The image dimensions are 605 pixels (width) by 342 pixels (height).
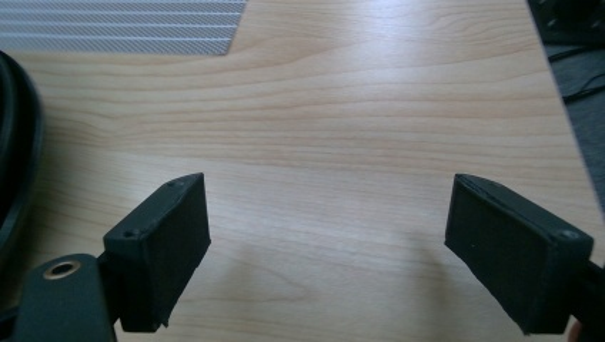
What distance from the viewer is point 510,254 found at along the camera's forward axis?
0.225ft

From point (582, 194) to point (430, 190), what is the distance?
2.21 inches

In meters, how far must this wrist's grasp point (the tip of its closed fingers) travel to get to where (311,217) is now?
0.015

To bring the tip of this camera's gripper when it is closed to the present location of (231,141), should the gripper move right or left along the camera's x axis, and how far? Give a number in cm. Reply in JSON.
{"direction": "left", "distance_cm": 4.1}

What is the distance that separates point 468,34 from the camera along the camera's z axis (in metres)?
0.167

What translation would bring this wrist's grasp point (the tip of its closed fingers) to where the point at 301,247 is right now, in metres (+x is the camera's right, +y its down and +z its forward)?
(-0.009, 0.022, 0.002)

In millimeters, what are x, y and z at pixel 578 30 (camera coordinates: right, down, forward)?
(964, -489, 1076)

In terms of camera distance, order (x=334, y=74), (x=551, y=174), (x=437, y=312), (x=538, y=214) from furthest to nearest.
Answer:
(x=334, y=74)
(x=551, y=174)
(x=437, y=312)
(x=538, y=214)

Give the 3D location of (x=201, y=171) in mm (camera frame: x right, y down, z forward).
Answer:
(-43, 0, 135)

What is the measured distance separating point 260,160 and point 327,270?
54mm

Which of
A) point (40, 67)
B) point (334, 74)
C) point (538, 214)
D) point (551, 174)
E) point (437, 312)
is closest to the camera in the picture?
point (538, 214)

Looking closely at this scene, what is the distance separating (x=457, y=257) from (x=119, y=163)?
14.5 centimetres

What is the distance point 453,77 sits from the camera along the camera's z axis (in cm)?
15.2

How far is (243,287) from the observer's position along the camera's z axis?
0.357 feet

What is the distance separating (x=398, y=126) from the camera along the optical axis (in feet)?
0.457

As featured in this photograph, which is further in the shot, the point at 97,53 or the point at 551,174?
the point at 97,53

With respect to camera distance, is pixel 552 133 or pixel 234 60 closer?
pixel 552 133

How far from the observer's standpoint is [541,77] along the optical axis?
0.148 m

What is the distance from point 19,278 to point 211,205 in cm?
7.0

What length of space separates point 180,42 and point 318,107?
0.320 feet

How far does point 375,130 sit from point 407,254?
56 mm

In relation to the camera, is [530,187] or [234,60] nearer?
[530,187]

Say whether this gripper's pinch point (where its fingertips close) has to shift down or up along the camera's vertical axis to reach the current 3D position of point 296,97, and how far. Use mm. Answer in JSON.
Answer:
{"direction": "up", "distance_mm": 42}

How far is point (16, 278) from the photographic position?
0.109 meters

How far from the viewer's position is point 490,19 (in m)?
0.172

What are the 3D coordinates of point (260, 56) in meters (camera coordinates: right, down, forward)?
(-0.023, -0.063, 0.170)

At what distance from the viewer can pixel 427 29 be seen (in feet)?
0.564
